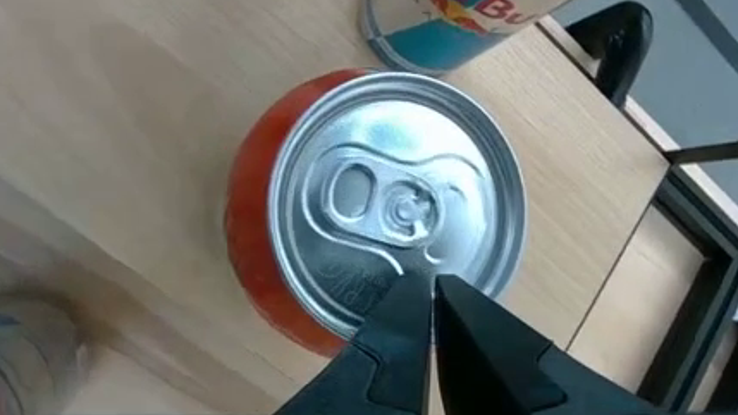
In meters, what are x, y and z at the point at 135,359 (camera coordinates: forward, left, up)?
(0.246, 0.102, -0.066)

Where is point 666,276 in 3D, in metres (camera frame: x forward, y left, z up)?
(0.340, -0.185, -0.043)

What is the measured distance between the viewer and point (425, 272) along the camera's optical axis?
125mm

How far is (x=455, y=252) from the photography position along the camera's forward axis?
12.8 cm

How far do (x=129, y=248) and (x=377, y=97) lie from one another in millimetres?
125

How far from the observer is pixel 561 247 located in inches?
10.47

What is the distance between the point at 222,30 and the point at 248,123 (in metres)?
0.037

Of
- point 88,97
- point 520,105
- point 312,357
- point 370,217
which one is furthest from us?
point 520,105

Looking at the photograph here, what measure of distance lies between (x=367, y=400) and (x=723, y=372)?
14.67 inches

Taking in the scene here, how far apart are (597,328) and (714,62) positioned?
5.086ft

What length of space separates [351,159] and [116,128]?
12.2 cm

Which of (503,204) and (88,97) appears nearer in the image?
(503,204)

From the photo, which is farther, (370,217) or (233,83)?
(233,83)

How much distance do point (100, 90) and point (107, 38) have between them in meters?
0.019

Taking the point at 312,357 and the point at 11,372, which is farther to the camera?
the point at 312,357

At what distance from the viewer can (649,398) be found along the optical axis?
12.63 inches

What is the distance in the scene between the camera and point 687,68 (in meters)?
1.497

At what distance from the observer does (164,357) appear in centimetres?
24.9

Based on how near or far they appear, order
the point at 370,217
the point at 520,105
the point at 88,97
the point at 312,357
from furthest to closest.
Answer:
the point at 520,105, the point at 312,357, the point at 88,97, the point at 370,217

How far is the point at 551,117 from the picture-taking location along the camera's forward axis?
26.6cm

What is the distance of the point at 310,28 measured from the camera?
0.755 feet

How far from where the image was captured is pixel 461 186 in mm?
130

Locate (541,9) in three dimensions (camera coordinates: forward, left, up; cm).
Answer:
(16.3, -5.1, 5.8)
